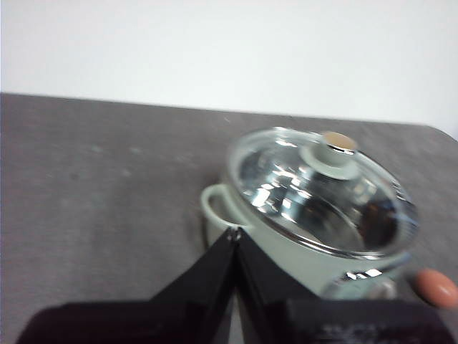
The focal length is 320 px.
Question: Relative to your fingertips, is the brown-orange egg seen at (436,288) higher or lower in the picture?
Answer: The brown-orange egg seen at (436,288) is lower in the picture.

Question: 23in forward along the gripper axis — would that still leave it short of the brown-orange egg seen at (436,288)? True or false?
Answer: False.

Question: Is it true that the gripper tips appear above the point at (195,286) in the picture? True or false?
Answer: True.

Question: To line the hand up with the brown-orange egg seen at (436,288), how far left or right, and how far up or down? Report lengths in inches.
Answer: Correction is 11in right and 9in down.

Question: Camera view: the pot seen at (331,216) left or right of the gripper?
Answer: Going by the photo, right.

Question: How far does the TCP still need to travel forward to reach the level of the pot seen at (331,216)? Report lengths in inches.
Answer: About 13in along the axis.

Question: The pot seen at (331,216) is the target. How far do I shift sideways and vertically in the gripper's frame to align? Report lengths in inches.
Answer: Go 6in right and 6in down.

